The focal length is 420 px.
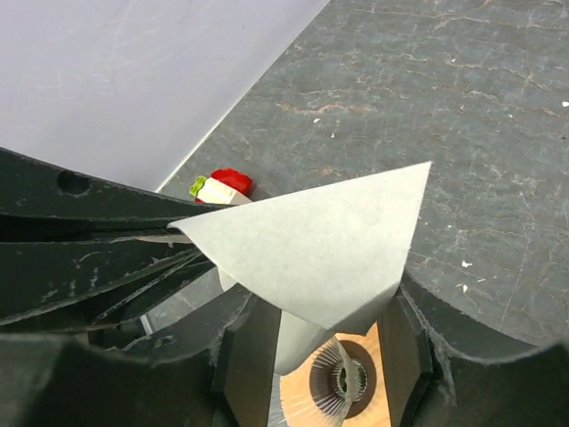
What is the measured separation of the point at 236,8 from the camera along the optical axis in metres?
0.748

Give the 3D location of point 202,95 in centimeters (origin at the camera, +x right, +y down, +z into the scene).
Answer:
(-14.9, -21.9, 80.5)

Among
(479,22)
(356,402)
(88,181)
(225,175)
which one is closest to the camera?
(88,181)

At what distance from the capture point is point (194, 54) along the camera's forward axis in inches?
29.81

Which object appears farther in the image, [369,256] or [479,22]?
[479,22]

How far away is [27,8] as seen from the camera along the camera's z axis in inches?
24.31

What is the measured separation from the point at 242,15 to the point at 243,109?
0.173 m

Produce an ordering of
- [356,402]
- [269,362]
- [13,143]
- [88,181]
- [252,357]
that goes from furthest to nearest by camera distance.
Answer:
[13,143], [356,402], [88,181], [269,362], [252,357]

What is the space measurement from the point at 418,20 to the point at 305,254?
580mm

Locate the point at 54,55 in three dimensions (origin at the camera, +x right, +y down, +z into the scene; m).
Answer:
(-0.336, -0.233, 0.662)

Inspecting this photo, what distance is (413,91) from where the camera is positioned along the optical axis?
0.541 metres

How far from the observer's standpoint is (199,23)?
0.733m

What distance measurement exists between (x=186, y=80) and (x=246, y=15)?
6.20 inches

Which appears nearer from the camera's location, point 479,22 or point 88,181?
point 88,181

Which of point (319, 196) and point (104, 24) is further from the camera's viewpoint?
point (104, 24)

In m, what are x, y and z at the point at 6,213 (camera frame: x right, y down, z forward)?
(-0.070, 0.000, 0.116)

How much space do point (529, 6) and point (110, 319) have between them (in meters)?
0.574

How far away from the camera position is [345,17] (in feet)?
2.263

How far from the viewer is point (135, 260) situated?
0.452ft

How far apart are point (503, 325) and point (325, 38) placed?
0.528 m

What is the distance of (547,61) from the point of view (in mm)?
447

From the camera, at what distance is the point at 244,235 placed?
0.443 ft

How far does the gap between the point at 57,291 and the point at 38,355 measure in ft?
0.310
